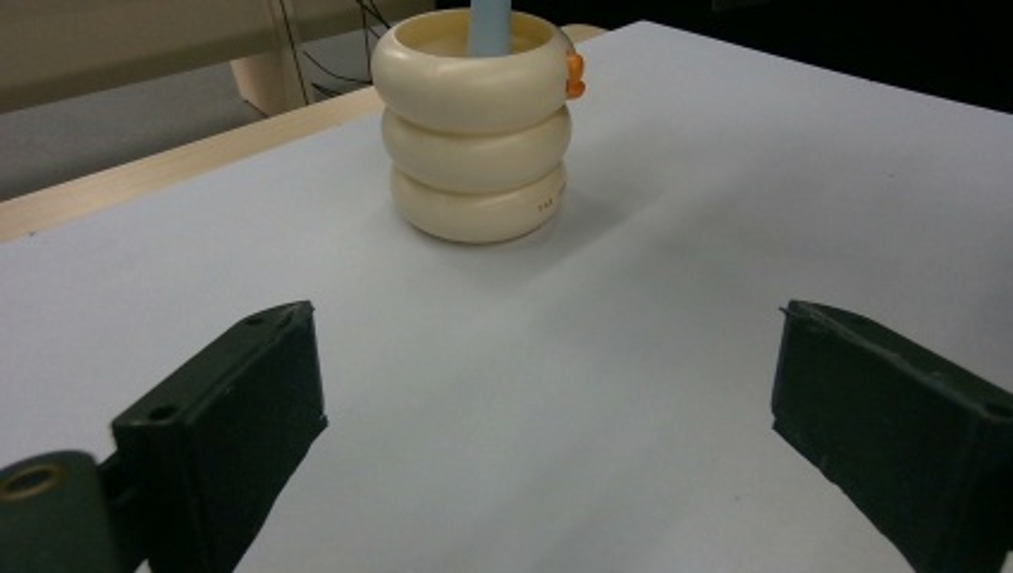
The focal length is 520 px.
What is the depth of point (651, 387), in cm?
22.5
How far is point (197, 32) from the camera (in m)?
1.37
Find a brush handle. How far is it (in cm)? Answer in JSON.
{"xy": [490, 25], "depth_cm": 25.1}
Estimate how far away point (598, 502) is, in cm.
18.8
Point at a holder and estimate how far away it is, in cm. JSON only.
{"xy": [476, 132], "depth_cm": 24.3}
